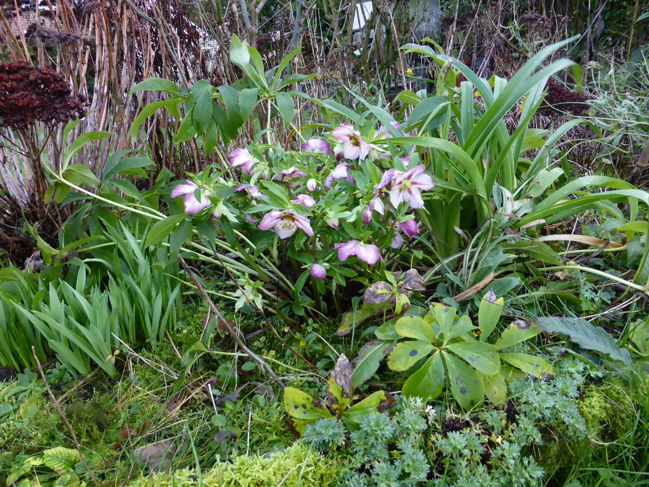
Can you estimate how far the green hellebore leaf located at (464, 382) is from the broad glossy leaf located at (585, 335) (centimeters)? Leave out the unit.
21.2

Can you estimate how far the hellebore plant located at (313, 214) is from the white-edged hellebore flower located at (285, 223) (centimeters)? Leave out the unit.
4.7

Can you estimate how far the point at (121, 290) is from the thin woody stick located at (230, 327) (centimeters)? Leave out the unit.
23.7

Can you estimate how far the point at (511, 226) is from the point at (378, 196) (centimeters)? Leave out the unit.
26.9

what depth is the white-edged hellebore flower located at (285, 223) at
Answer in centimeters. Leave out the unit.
66.3

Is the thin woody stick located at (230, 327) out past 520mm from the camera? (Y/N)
Y

